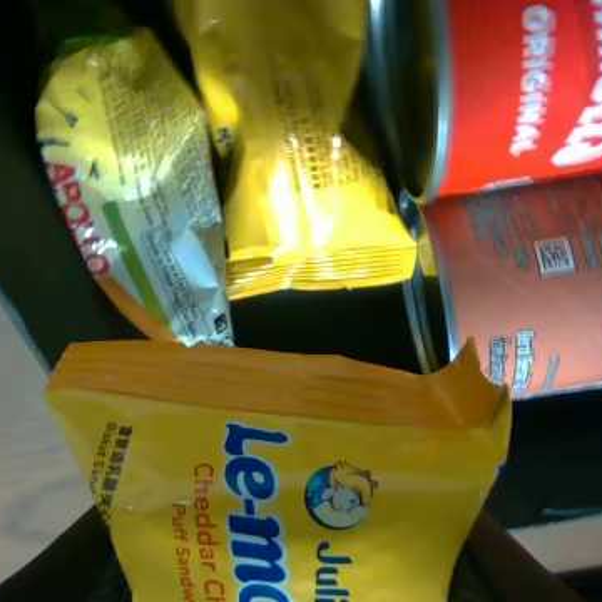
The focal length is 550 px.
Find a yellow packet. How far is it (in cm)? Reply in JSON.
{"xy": [288, 470], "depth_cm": 6.5}
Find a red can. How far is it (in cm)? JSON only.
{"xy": [549, 89], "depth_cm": 9.8}
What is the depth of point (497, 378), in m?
0.139
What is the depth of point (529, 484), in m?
0.174
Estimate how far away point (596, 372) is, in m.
0.140
